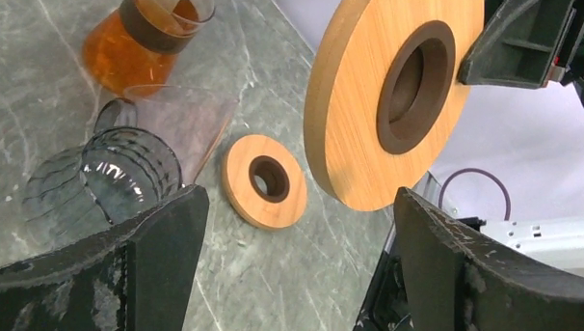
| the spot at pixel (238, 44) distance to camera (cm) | 61.4 |
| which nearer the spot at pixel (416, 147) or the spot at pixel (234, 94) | spot at pixel (416, 147) |
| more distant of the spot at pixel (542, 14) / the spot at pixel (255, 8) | spot at pixel (255, 8) |
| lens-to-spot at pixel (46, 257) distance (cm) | 8.8 |
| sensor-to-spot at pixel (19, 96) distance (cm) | 38.0 |
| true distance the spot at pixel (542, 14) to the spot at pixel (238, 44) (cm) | 45.4 |
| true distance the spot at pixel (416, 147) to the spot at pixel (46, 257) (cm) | 16.1 |
